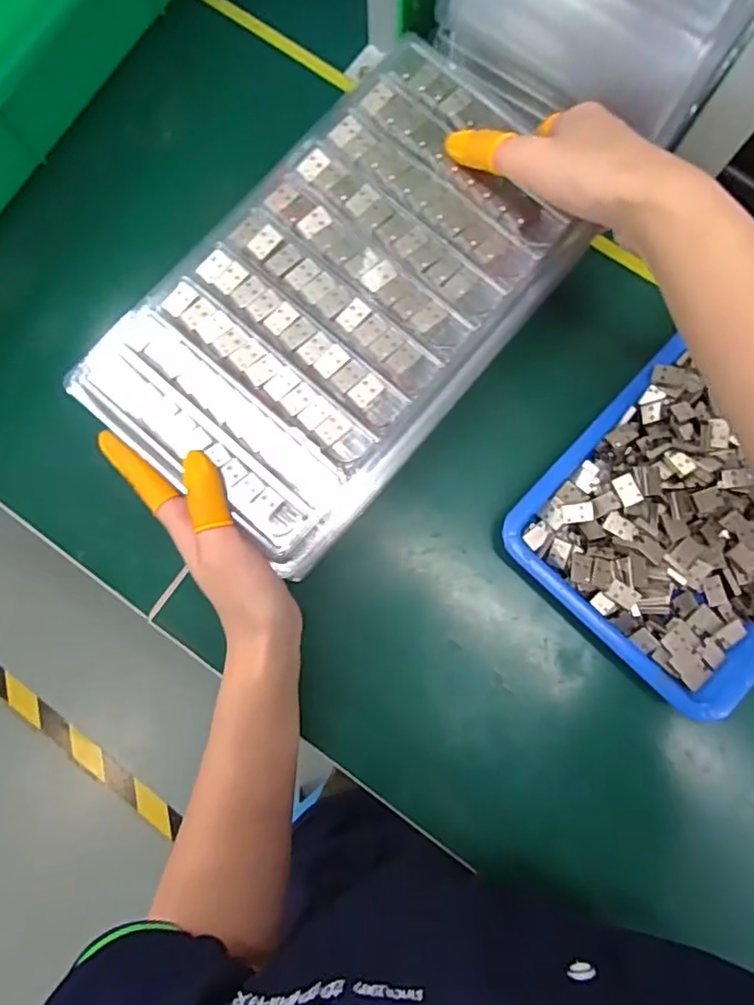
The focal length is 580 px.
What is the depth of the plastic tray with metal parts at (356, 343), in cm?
33.5
